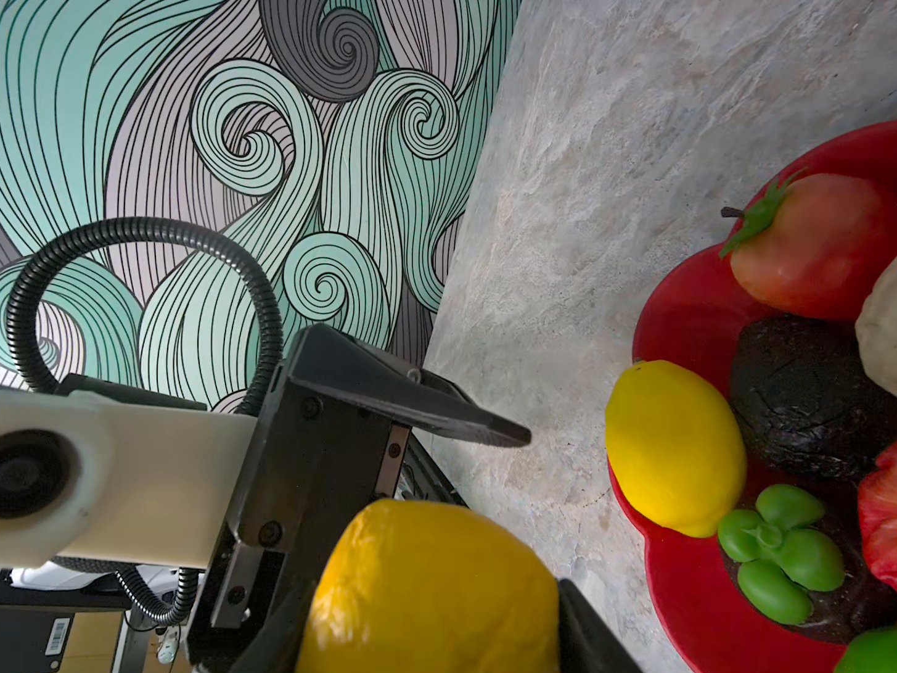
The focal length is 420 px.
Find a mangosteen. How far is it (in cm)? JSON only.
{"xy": [777, 550], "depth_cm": 17.4}
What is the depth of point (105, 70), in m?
0.516
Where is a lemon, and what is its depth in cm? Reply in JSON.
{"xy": [672, 448], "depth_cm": 21.0}
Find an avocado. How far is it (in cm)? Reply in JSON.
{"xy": [810, 396], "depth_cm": 18.0}
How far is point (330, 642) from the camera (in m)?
0.069
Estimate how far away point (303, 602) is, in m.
0.086
